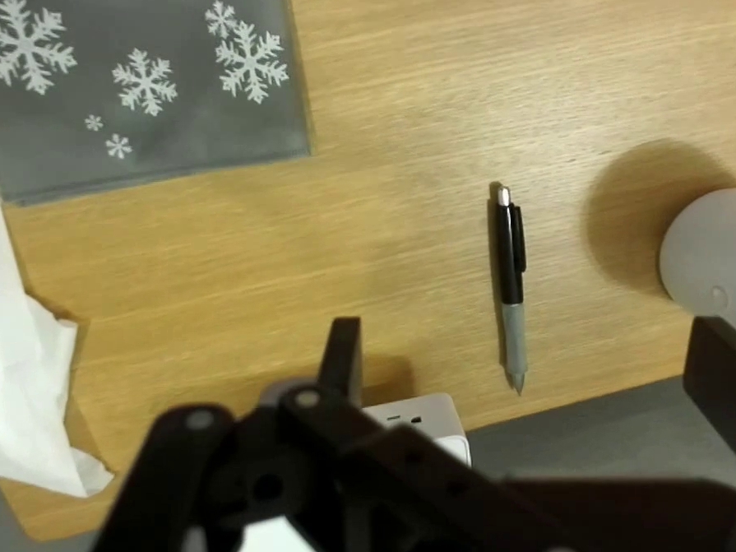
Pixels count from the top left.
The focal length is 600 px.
Distance from camera: which is greater, the spot at (x=259, y=11) or the spot at (x=670, y=522)?
=> spot at (x=259, y=11)
Is it more than 600mm from the camera to the spot at (x=205, y=177)? Reply YES or NO.
=> NO.
Which one's further back, the spot at (x=467, y=341) or the spot at (x=231, y=172)?
=> spot at (x=467, y=341)
Where along the depth axis is the spot at (x=207, y=137), counting from the camera? Measure in millimeters. Leave out the unit.
=> 322
Is the camera more than 760mm away from the spot at (x=170, y=140)? Reply YES or NO.
=> NO.
How long would a straight line from the spot at (x=259, y=11) to the spot at (x=231, y=172) be? Measure in millimeters. Leave out the unit.
=> 85
What distance is there between the spot at (x=170, y=140) and the spot at (x=670, y=522)? Measure in millimeters. Leave out the unit.
=> 300
dist the spot at (x=205, y=177) to the spot at (x=207, y=137)? Measure in millimeters. Leave out the unit.
=> 26
